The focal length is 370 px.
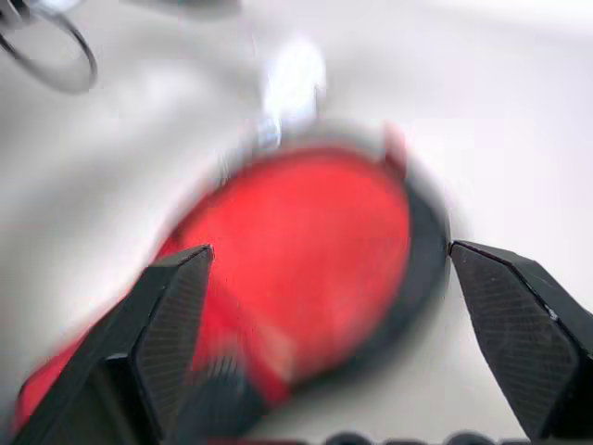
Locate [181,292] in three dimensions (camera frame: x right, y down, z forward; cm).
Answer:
(-2.4, 1.5, 8.0)

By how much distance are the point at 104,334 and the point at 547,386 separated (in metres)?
0.08

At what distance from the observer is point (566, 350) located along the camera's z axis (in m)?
0.06

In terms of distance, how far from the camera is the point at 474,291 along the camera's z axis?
0.09m

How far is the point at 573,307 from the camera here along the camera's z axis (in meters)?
0.07

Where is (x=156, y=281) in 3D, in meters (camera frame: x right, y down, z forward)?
(-0.027, 0.012, 0.074)

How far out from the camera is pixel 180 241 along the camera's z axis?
0.25 m

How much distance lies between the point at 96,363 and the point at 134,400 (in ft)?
0.03

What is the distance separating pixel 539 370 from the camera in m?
0.07

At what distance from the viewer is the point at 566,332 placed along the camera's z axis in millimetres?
61

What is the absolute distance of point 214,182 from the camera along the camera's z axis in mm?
299

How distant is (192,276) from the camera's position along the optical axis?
0.09m

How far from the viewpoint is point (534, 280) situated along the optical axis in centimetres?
7.3

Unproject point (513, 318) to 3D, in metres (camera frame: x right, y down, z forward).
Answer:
(0.046, 0.020, 0.075)
